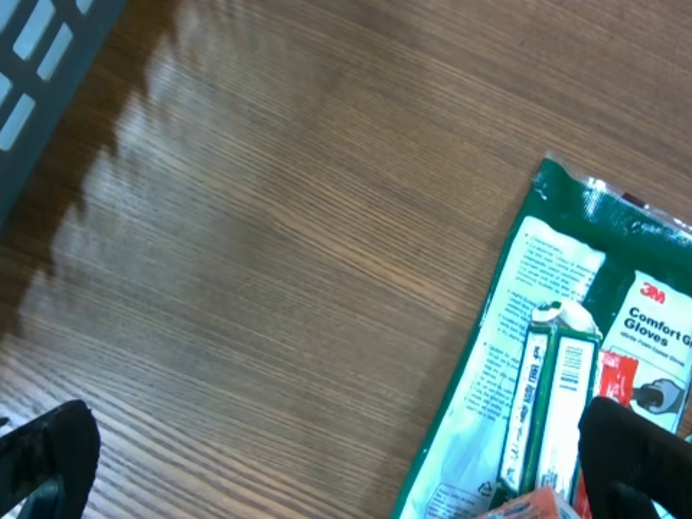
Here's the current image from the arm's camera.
The depth at the point at column 166, row 254 is 26.1 cm.
The z-distance from the camera to the point at column 551, row 271 is 27.0 cm.
The point at column 156, row 167 is more remote from the camera than the point at column 56, row 48 by 4.2 cm.
